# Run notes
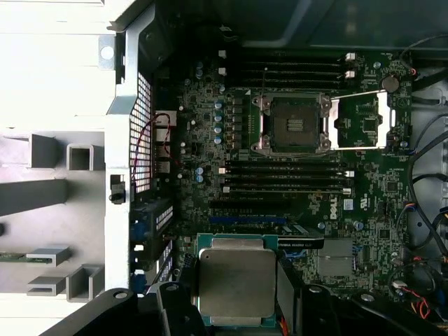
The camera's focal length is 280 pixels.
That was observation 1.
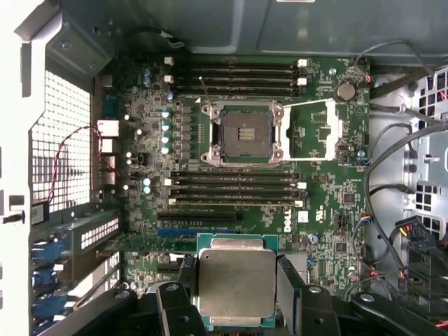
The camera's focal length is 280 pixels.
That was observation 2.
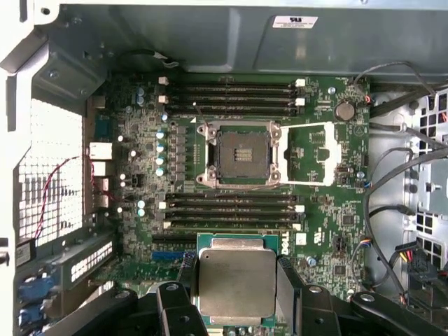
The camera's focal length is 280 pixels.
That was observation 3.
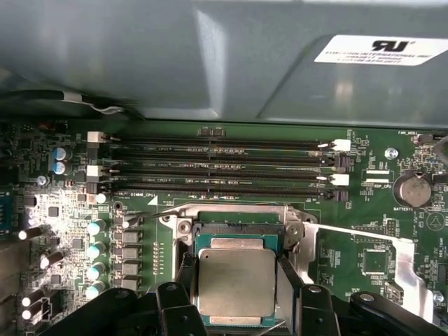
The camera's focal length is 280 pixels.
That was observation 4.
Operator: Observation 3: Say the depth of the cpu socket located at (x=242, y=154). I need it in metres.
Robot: 0.313 m.
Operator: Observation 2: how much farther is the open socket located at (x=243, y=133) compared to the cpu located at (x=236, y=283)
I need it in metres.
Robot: 0.168 m.
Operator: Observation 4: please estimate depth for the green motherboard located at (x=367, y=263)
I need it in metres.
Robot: 0.184 m.
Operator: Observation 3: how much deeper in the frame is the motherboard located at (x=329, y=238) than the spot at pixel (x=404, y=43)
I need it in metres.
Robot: 0.084 m.
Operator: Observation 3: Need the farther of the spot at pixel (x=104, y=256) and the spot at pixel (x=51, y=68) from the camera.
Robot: The spot at pixel (x=104, y=256).
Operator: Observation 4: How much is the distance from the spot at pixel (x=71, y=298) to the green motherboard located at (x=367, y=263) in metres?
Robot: 0.201 m.
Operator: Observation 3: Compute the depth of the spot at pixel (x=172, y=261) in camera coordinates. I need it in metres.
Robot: 0.298 m.
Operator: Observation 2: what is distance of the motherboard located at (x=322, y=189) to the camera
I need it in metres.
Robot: 0.325 m.
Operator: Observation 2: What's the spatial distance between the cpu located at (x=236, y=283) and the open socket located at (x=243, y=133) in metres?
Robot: 0.200 m.
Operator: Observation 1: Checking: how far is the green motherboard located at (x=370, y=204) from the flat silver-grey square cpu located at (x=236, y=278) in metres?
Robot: 0.254 m.
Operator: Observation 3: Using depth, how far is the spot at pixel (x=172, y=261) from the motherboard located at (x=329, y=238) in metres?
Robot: 0.179 m.
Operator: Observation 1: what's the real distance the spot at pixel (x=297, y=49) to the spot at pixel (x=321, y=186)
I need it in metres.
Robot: 0.169 m.
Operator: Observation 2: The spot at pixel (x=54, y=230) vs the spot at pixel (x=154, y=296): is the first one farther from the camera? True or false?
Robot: True.
